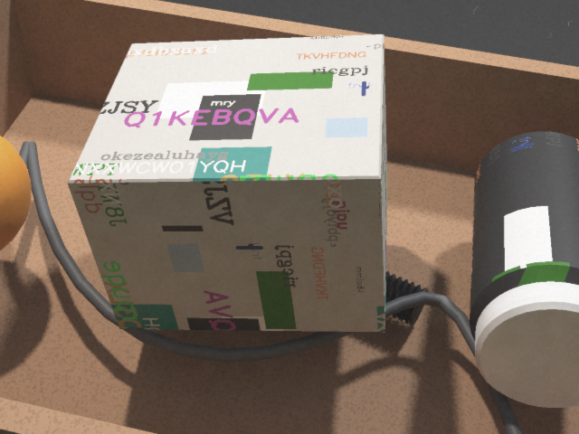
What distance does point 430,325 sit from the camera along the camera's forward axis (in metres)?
0.394

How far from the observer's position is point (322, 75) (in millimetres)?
334

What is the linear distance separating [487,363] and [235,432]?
0.362 feet

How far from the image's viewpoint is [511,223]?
0.342 metres

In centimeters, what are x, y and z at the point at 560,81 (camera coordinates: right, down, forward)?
(13.8, -6.9, 41.7)

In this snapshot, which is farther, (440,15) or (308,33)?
(440,15)

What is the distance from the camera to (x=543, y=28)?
0.580 metres

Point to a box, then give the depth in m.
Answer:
(242, 185), 0.291 m

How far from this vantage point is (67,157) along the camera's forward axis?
1.532 feet

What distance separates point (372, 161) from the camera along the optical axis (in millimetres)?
289

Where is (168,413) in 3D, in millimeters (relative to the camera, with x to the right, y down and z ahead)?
(-52, 86, 357)

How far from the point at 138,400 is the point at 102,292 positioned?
6.5 cm

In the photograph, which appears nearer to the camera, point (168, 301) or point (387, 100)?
point (168, 301)

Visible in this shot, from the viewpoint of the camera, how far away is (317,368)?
37.5 centimetres

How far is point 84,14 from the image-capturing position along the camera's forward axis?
0.456 m

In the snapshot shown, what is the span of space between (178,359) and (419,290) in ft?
0.379

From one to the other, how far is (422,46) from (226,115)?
153mm

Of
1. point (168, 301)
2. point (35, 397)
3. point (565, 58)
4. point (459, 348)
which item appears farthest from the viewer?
point (565, 58)
